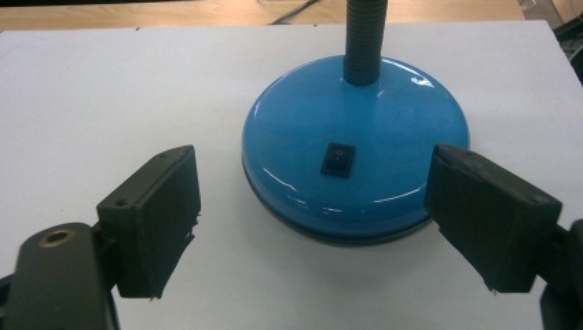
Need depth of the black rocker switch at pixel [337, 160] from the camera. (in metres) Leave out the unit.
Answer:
0.164
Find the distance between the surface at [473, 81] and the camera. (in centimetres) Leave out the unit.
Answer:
22.2
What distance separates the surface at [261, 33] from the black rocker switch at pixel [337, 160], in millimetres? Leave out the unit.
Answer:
191
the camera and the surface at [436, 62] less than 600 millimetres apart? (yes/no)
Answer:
yes
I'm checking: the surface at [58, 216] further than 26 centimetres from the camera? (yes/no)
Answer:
no
